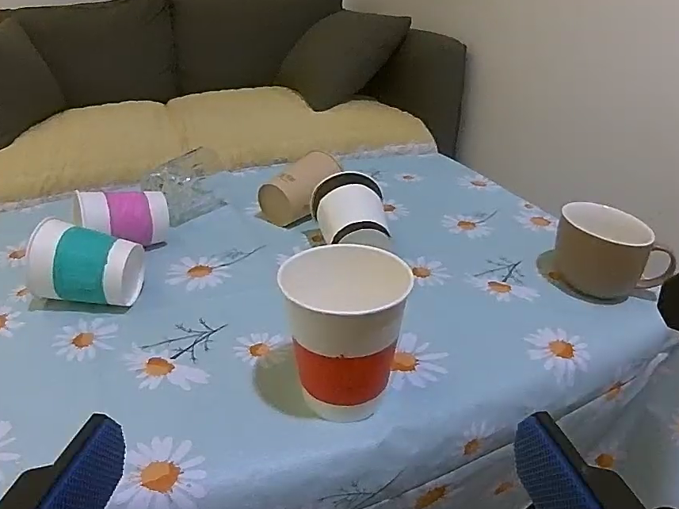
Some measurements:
Camera's view: is rightward or leftward the way to push the teal-banded cup seen at x=80, y=265 so it ends up touching the beige mug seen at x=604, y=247?
(A) rightward (B) leftward
Answer: A
If the image is rotated 180 degrees, which side of the beige mug does the teal-banded cup seen at x=80, y=265 end up on: right or left?
(A) right (B) left
Answer: A
